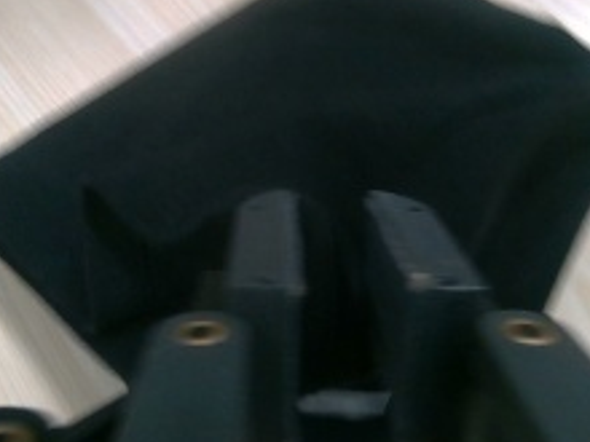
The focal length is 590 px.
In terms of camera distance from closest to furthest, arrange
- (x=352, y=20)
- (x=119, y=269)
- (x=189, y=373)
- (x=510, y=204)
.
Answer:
(x=189, y=373)
(x=119, y=269)
(x=510, y=204)
(x=352, y=20)

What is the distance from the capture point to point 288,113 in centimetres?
21.9

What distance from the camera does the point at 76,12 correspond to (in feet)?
0.807

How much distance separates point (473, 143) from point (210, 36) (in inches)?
4.49

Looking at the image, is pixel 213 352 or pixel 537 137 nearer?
pixel 213 352

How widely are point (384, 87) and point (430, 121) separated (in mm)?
23

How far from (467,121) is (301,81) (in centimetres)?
6.5

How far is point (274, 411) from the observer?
0.078 meters

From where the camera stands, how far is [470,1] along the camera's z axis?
26.0 cm

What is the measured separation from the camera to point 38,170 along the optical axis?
19.5 centimetres

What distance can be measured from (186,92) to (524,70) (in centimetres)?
13.7

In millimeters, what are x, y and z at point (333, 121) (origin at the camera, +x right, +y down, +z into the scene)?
(14, -37, 217)

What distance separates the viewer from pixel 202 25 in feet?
0.808

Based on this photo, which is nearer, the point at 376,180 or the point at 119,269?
the point at 119,269

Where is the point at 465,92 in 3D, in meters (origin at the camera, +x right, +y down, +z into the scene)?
(0.067, -0.051, 0.230)

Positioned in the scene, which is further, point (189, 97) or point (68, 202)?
point (189, 97)

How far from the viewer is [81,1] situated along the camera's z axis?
0.819ft

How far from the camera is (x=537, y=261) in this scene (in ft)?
0.664

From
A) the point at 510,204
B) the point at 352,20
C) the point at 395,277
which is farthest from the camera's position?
the point at 352,20

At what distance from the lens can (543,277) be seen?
201mm

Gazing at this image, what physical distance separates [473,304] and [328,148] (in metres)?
0.140

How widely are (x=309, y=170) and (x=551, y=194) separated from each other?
0.287 ft

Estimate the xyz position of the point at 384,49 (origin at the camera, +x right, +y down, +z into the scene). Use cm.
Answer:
(3.7, -7.1, 23.9)
